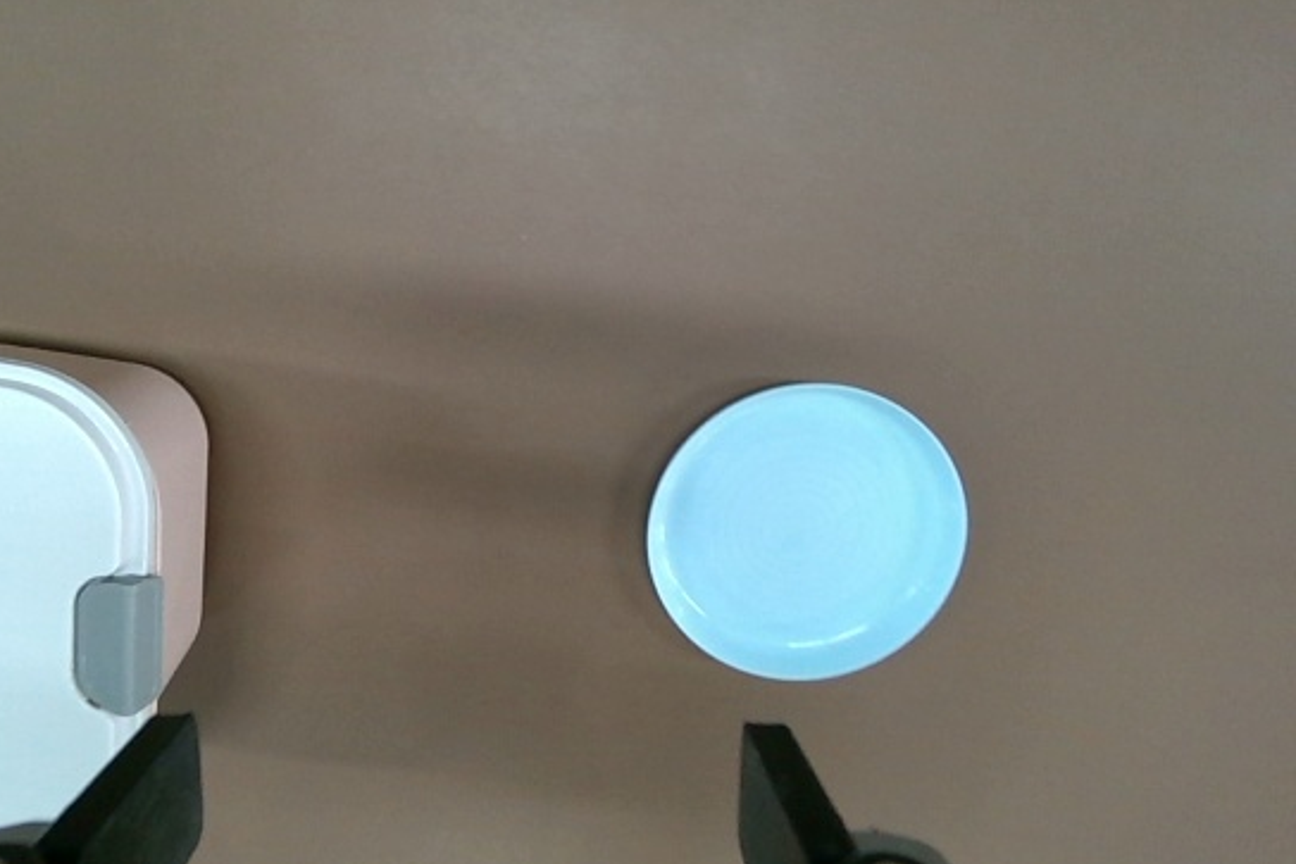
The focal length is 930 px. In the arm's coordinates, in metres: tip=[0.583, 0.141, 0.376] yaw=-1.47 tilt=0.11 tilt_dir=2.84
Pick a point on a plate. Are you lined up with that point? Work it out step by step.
Plate: at (808, 529)
Going straight down, the gripper lands at: (542, 370)
Error right in the picture ≈ 0.157 m
Error up in the picture ≈ -0.096 m
Picture right, in the arm's axes = (cos(yaw), sin(yaw)) = (cos(-1.47), sin(-1.47)) = (0.101, -0.995)
Picture up, in the arm's axes = (-sin(yaw), cos(yaw)) = (0.995, 0.101)
Move = error right × picture right + error up × picture up = 0.157 × (0.101, -0.995) + (-0.096) × (0.995, 0.101) = (-0.080, -0.166) m
Goal = tip + move = (0.583, 0.141) + (-0.080, -0.166) = (0.503, -0.025) m
Distance to move = √((-0.080)² + (-0.166)²) = 0.184 m
Lined up (within 0.02 m)? 0.184 ≥ 0.02, so no
